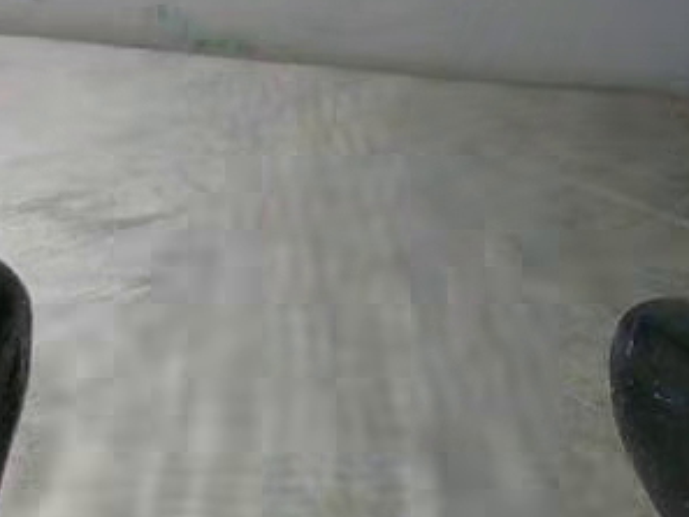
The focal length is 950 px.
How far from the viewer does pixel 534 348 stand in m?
0.839

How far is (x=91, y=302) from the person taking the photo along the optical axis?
2.629 feet

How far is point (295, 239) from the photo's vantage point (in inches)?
37.34

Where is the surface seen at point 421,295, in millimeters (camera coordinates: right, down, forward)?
(69, 34, 889)

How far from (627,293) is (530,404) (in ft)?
0.772

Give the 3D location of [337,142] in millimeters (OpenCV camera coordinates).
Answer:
(-11, -145, 1179)

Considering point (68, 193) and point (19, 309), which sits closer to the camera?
point (19, 309)

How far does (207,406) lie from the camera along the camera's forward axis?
70.5 centimetres

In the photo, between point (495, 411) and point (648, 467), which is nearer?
point (648, 467)

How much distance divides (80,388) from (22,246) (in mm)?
222

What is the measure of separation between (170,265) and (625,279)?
0.455 metres

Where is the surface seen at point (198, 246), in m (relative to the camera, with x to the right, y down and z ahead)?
(-0.144, -0.012, 0.908)

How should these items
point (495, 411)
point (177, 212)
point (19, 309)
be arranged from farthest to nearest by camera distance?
point (177, 212) > point (495, 411) > point (19, 309)

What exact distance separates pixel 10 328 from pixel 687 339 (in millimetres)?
67

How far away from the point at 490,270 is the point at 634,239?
0.204 metres

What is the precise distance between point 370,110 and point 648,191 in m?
0.374

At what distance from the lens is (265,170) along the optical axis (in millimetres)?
1083

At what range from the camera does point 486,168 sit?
46.17 inches

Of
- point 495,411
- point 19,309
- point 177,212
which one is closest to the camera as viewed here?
point 19,309

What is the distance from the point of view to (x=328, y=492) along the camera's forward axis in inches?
25.43

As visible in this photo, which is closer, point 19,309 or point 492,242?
point 19,309

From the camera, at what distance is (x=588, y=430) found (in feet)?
2.461

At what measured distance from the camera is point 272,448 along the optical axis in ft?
2.221
